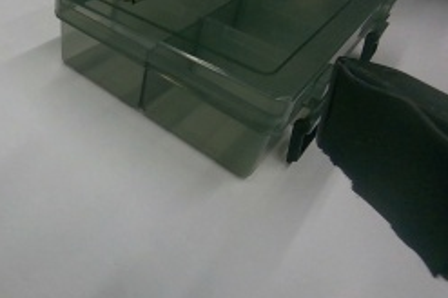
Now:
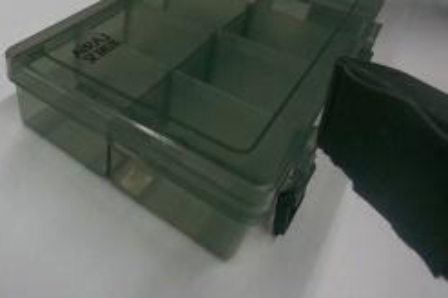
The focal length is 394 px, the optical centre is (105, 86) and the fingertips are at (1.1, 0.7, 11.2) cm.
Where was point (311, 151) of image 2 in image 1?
[324, 87]
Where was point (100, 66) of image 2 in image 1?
[140, 7]
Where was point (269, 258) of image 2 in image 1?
[282, 181]
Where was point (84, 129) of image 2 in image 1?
[124, 58]
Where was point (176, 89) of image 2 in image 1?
[207, 31]
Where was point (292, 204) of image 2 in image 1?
[306, 131]
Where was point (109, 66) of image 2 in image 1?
[147, 8]
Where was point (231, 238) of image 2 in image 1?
[252, 153]
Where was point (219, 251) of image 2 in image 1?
[238, 170]
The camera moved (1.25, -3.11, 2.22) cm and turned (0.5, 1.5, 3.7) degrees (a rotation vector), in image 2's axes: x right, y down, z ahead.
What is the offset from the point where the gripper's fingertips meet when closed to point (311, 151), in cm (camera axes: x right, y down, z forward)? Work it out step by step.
Same point in image 1: (324, 87)
Lens distortion: small
With the camera's turn undone = (324, 87) rotated by (-0.5, -1.5, -3.7) degrees = (310, 77)
Disparity in y = 77 - 151 = -74 px
Pixels from centre = 77 - 86 = -9 px
Depth = (focal length × move down - pixels from centre × move ahead) / disparity = (394 × (-3.11) - (-9) × 2.22) / (-74) = (-1225.34 - (-19.98)) / (-74) = -1205.36 / (-74) = 16.3 cm
Right of the camera = (x - centre x) × depth / focal length = (311 - 105) × 16.3 / 394 = 8.5 cm
Down from the camera = (y - centre y) × depth / focal length = (151 - 86) × 16.3 / 394 = 2.7 cm
Offset = (right, down, depth) - fingertips = (8.5, 2.7, 16.3) - (1.1, 0.7, 11.2) = (7.4, 2.0, 5.1) cm
Would the fingertips close on that exact spot? no
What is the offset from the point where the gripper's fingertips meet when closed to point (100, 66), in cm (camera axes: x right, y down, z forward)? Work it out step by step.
Same point in image 1: (140, 7)
Lens distortion: small
With the camera's turn undone = (140, 7) rotated by (-0.5, -1.5, -3.7) degrees = (125, 9)
Disparity in y = 9 - 66 = -57 px
Pixels from centre = 9 - 86 = -77 px
Depth = (focal length × move down - pixels from centre × move ahead) / disparity = (394 × (-3.11) - (-77) × 2.22) / (-57) = (-1225.34 - (-170.94)) / (-57) = -1054.4 / (-57) = 18.5 cm
Right of the camera = (x - centre x) × depth / focal length = (100 - 105) × 18.5 / 394 = -0.2 cm
Down from the camera = (y - centre y) × depth / focal length = (66 - 86) × 18.5 / 394 = -0.9 cm
Offset = (right, down, depth) - fingertips = (-0.2, -0.9, 18.5) - (1.1, 0.7, 11.2) = (-1.3, -1.6, 7.3) cm
Would the fingertips close on that exact spot? no
